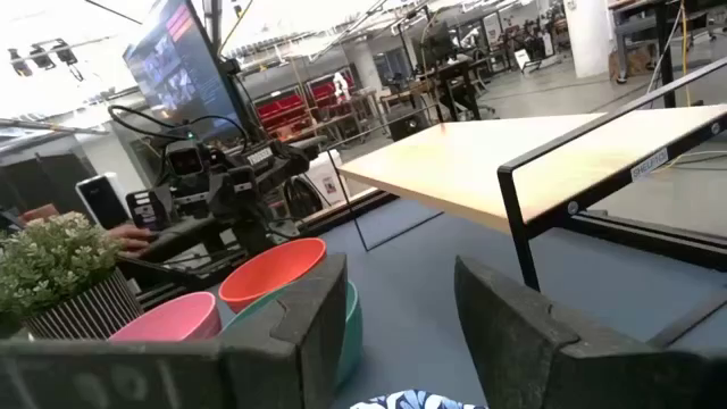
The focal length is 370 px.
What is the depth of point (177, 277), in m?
0.751
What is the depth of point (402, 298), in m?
0.455
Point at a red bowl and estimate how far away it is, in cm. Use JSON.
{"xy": [276, 267], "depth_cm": 58.2}
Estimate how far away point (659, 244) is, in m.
0.360
